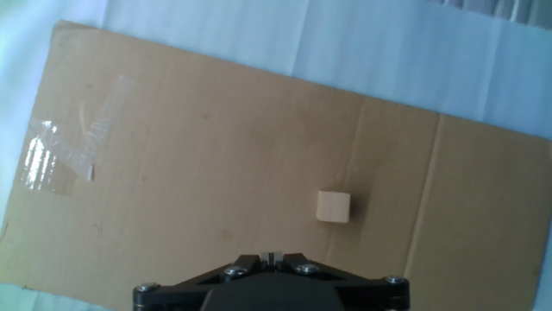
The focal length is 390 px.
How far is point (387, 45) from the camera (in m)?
0.441
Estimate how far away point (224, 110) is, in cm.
43.0
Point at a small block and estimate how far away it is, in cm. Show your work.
Pixel: (334, 201)
Edges: (318, 206), (349, 208)
Apparent span = √((349 − 318)² + (208 − 206)²) = 31 px
Real span ≈ 3.2 cm
Depth = focal length × real span ÷ apparent span = 390 × 3.2 ÷ 31 = 40.3 cm
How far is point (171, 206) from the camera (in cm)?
42.5
